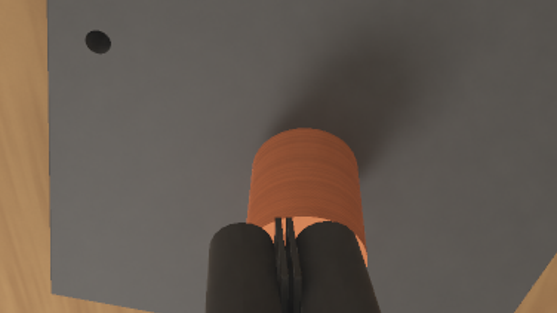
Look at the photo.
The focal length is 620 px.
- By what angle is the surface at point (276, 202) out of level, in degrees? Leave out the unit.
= 90
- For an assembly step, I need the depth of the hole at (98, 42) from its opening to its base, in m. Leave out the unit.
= 0.009
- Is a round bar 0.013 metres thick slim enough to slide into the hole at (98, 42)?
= Nope.
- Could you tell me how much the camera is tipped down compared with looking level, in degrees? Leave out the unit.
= 52
